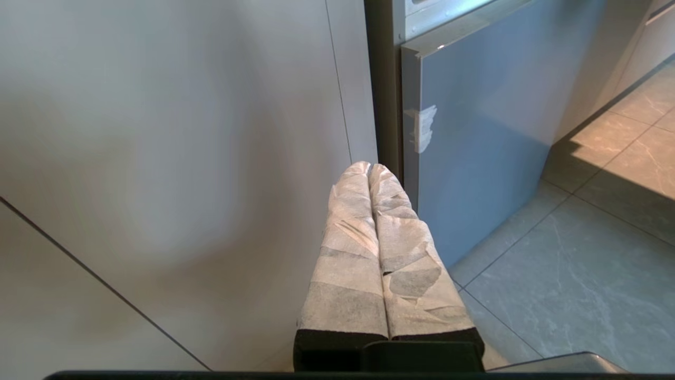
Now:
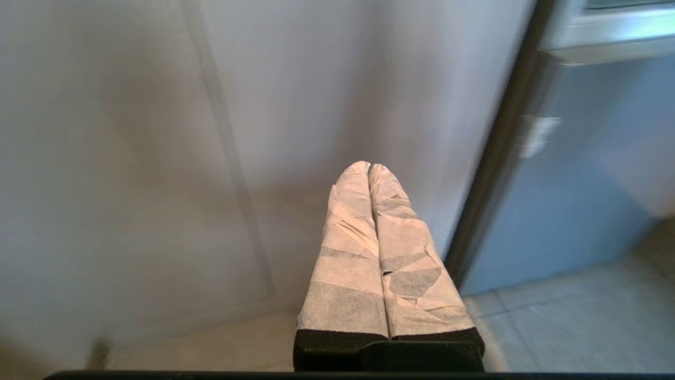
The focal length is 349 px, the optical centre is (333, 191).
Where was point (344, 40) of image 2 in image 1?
[173, 111]
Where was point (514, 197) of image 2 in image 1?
[427, 189]
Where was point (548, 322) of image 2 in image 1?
[501, 281]
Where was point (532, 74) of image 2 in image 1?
[394, 71]
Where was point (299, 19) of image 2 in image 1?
[101, 109]
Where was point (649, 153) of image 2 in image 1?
[523, 102]
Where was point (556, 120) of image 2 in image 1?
[434, 109]
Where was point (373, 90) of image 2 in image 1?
[236, 148]
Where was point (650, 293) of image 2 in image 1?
[569, 214]
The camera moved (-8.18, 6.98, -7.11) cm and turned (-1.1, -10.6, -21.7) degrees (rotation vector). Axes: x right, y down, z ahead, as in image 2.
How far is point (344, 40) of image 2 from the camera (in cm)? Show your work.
Same point in image 1: (173, 111)
Lens distortion: small
Without the rotation = (173, 111) rotated by (1.1, 10.6, 21.7) degrees = (283, 69)
Shift in x = 283 - 344 = -61 px
Pixels from centre = 283 - 333 = -50 px
Depth = (focal length × move right - pixels from centre × move ahead) / shift = (349 × (-8.18) - (-50) × (-7.11)) / (-61) = (-2854.82 - 355.5) / (-61) = -3210.32 / (-61) = 52.6 cm
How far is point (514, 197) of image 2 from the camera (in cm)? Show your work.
Same point in image 1: (427, 189)
Lens distortion: small
Without the rotation = (427, 189) rotated by (1.1, 10.6, 21.7) degrees = (494, 232)
Shift in y = 232 - 197 = 35 px
Pixels from centre = 232 - 191 = 41 px
Depth = (focal length × move down - pixels from centre × move ahead) / shift = (349 × 6.98 - 41 × (-7.11)) / 35 = (2436.02 - (-291.51)) / 35 = 2727.53 / 35 = 77.9 cm
